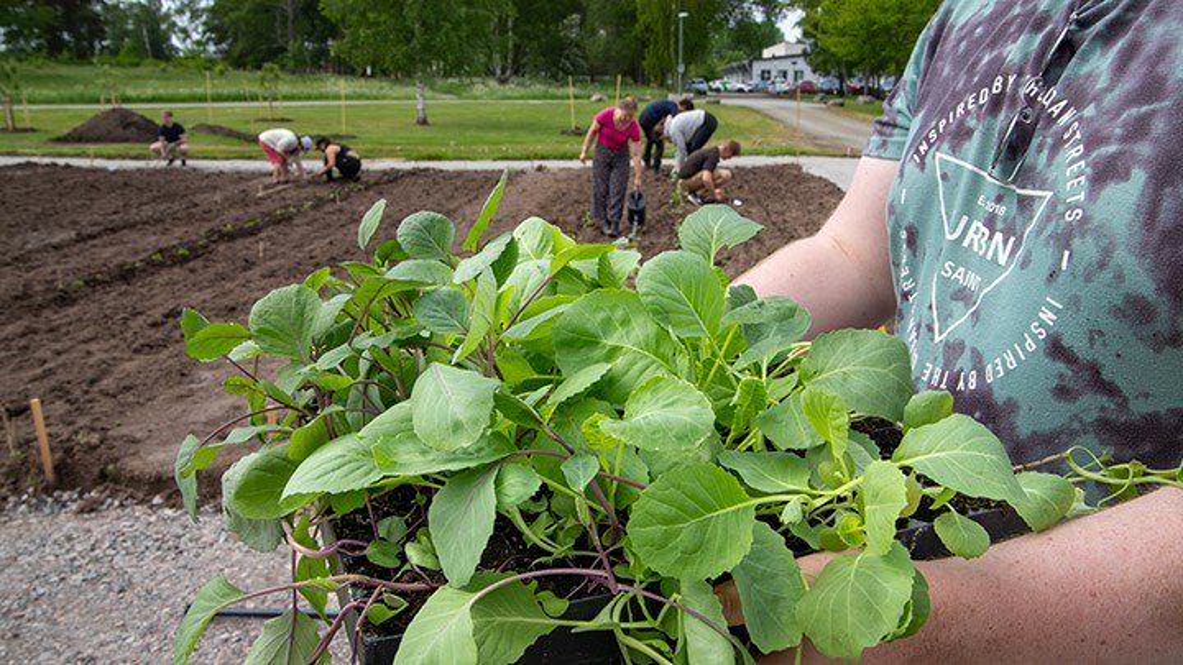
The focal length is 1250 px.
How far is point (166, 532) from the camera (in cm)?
456.0
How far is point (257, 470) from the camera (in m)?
2.487
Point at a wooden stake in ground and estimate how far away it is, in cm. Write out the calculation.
Position in the image: (41, 440)
Edge pixels: (33, 398), (51, 483)
Size in pixels = √((51 - 33)² + (483 - 398)²) = 87 px
Real size ≈ 33.0 cm
Distance = focal length · real size / size in pixels = 1250 · 33.0 / 87 = 474.1 cm
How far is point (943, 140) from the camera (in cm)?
294.2
